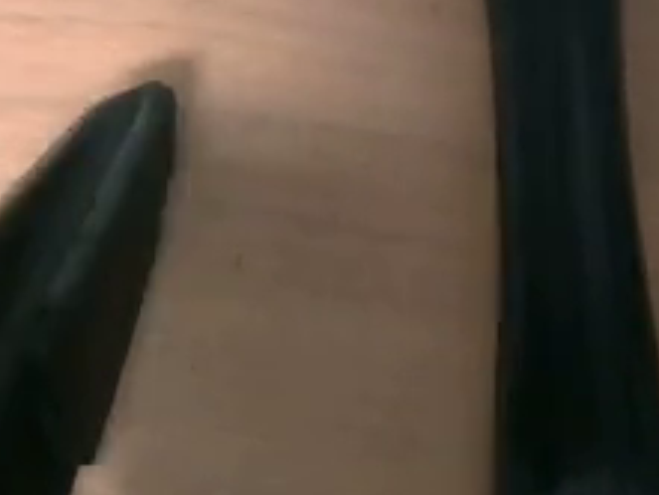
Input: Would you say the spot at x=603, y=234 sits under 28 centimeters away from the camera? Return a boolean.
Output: true
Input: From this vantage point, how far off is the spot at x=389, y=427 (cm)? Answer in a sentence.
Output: In camera coordinates, the spot at x=389, y=427 has a depth of 13.0 centimeters.
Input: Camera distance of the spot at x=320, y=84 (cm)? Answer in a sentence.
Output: From the viewpoint of this photo, the spot at x=320, y=84 is 13.8 centimeters away.
